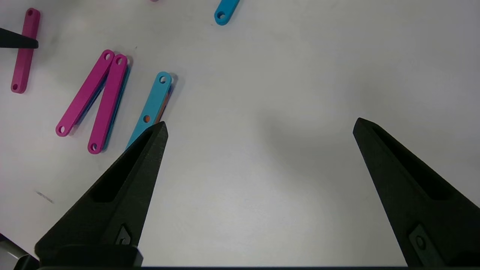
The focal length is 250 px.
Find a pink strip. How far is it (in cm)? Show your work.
Position in the image: (85, 94)
Edges: (59, 136), (112, 51)
Apparent span = sqrt((112 - 59)^2 + (136 - 51)^2) = 100 px
True span: about 12.9 cm
Depth = focal length * true span / apparent span = 250 * 12.9 / 100 = 32.2 cm
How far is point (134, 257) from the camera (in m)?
0.06
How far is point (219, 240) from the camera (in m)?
0.26
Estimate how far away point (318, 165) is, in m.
0.25
